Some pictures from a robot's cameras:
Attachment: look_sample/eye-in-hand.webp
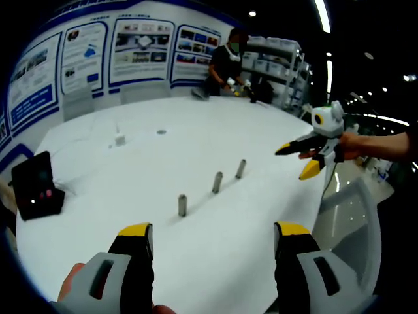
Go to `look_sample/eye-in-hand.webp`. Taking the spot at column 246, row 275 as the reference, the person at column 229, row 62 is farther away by 109.0 centimeters.
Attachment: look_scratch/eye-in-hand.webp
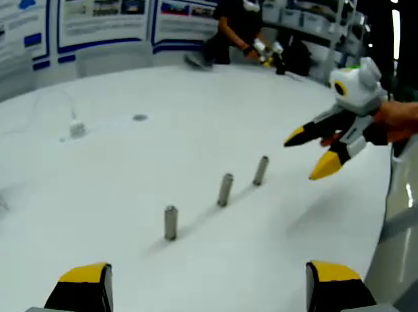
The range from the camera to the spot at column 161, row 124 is 51.0 centimeters.
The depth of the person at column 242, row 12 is 128.5 centimeters.
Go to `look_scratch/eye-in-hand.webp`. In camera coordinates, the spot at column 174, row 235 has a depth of 25.2 centimeters.
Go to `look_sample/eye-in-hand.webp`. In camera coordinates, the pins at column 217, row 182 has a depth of 29.4 centimeters.
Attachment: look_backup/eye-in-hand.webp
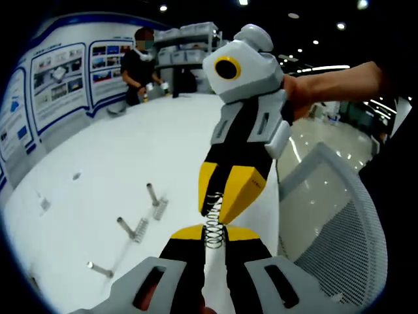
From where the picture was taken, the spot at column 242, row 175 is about 9.7 centimeters away.
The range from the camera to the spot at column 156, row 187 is 30.6 centimeters.
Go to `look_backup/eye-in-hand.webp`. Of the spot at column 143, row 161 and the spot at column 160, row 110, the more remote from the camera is the spot at column 160, row 110.
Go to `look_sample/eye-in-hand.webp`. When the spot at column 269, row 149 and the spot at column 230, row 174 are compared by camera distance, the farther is the spot at column 269, row 149.
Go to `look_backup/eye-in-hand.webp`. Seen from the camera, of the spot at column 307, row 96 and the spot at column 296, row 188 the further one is the spot at column 296, row 188.
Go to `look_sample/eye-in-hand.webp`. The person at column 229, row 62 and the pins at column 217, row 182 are 150.4 centimeters apart.
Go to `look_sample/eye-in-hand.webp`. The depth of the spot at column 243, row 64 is 226.8 centimeters.
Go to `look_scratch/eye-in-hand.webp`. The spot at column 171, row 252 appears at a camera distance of 24.0 centimeters.
